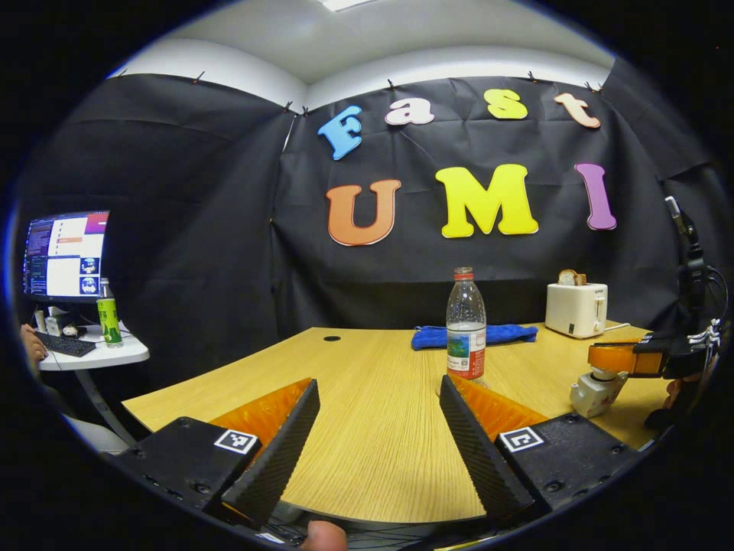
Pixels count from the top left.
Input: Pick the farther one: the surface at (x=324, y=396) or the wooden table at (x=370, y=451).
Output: the surface at (x=324, y=396)
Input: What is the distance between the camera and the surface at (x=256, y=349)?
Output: 82.1 cm
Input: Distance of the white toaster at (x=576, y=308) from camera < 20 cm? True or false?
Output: false
